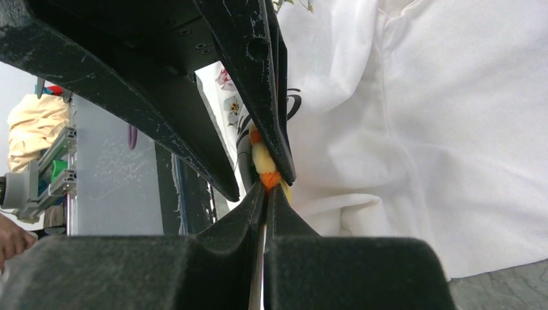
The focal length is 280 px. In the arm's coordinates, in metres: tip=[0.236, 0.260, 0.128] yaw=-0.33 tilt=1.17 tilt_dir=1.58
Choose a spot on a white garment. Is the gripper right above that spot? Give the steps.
White garment: at (417, 129)
Spot straight below the gripper: (347, 194)
Error right in the image ≈ 0.052 m
Error up in the image ≈ 0.048 m
Image right, in the arm's axes = (cos(yaw), sin(yaw)) = (cos(-0.33), sin(-0.33)) = (0.946, -0.324)
Image up, in the arm's axes = (-sin(yaw), cos(yaw)) = (0.324, 0.946)
Move = error right · image right + error up · image up = 0.052 · (0.946, -0.324) + 0.048 · (0.324, 0.946) = (0.065, 0.029) m
Goal = tip + move = (0.236, 0.260) + (0.065, 0.029) = (0.301, 0.289) m
Distance to move = √(0.065² + 0.029²) = 0.071 m
Lined up (within 0.02 m)? 0.071 ≥ 0.02, so no
